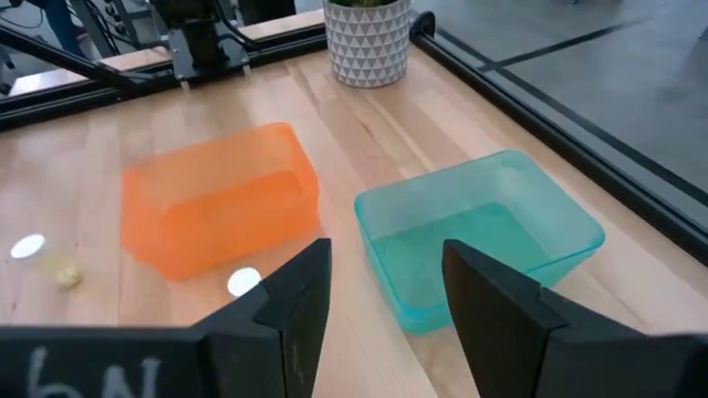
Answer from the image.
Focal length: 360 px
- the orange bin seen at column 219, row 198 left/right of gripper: Left.
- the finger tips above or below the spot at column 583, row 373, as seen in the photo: Above.
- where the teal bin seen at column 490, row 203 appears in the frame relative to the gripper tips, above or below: Above.
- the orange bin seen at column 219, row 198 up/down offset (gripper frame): 9 centimeters down.
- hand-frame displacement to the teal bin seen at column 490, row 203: 15 centimeters to the right, 9 centimeters down and 29 centimeters forward.
